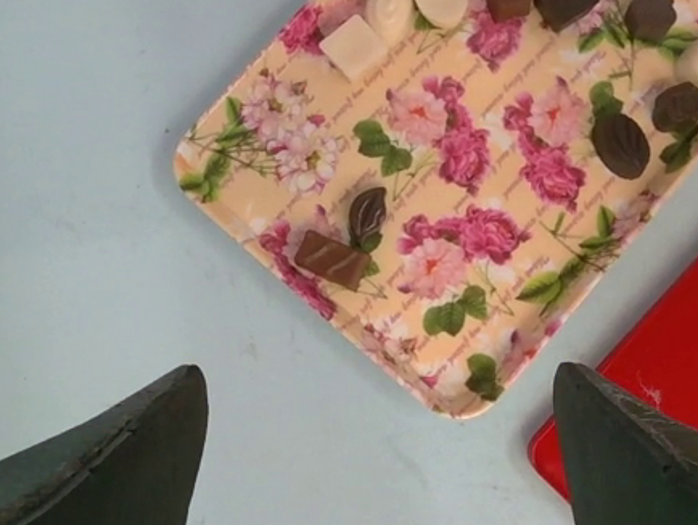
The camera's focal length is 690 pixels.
Decreasing the gripper's distance from the flowered tray at (x=256, y=147) requires a lateral move to the left.
The chocolate at (x=623, y=145) is out of line with the gripper, and to fix that it must be moved in the image to the left.
